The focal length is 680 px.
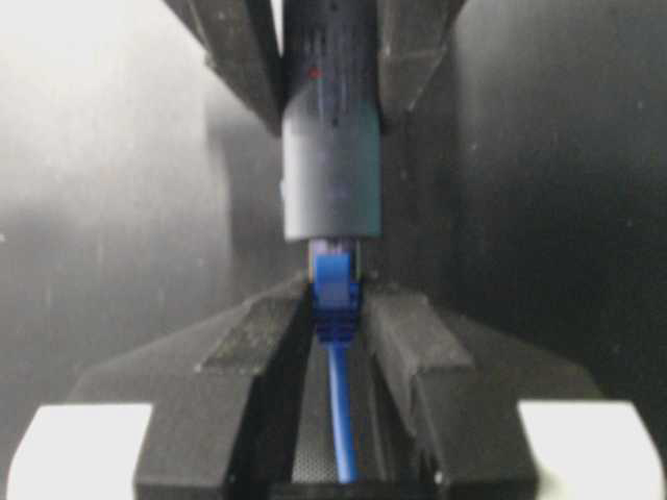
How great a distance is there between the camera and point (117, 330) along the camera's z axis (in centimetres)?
19.2

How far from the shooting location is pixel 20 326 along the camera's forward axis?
19.6 centimetres

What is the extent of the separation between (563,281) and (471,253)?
0.082ft

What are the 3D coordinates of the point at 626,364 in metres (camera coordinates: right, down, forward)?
(0.077, 0.027, 0.175)

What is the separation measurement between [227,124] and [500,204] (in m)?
0.082

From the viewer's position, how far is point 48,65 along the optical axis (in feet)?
0.691

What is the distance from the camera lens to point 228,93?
202 mm

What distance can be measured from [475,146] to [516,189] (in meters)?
0.017

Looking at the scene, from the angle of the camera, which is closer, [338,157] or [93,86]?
[338,157]

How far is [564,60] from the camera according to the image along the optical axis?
0.192 meters

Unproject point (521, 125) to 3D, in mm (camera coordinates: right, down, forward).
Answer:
(54, -38, 190)

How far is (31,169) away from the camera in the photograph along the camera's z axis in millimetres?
205

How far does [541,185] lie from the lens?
186 millimetres

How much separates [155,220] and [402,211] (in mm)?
71

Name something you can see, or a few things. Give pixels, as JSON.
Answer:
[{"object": "cable", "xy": [339, 418]}]

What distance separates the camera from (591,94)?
18.9cm
